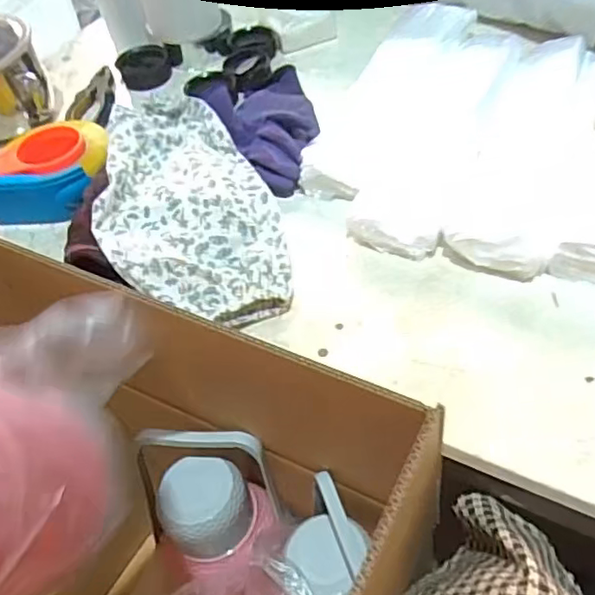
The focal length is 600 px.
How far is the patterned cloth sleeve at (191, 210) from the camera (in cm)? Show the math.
Endpoints: (194, 97), (194, 314)
Physical span ≈ 23.4 cm
Span in pixels = 314 - 97 = 217 px
Depth = focal length * physical span / span in pixels = 600 * 23.4 / 217 = 64.7 cm
